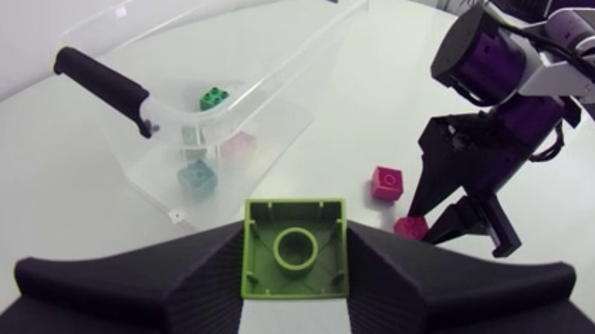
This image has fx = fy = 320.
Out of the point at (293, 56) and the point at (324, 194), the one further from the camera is the point at (324, 194).
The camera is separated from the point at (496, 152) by 22.0 cm.
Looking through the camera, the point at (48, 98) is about 39.0 cm away.
